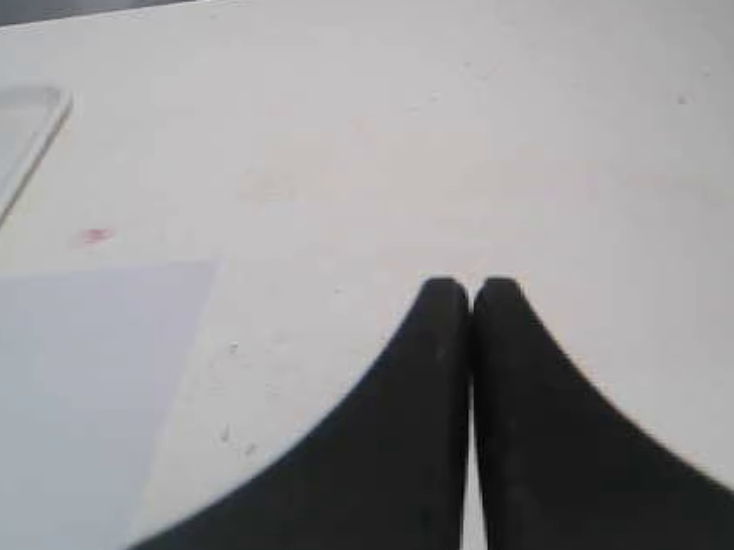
The left-right offset of the paper seen at (x=26, y=413) with respect to the end effector is 0.171 m left.
The paper seen at (x=26, y=413) appears at a camera distance of 0.344 m.
